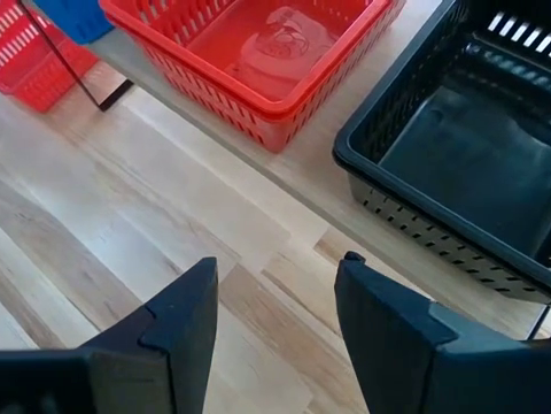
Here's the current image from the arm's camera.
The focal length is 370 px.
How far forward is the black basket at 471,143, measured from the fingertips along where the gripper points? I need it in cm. 9.9 cm
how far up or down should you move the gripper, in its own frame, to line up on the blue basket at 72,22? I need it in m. up by 0.084 m
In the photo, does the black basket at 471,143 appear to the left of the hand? no
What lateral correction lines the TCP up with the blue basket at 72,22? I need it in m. left by 0.120 m
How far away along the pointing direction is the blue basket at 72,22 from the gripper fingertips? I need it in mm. 165 mm
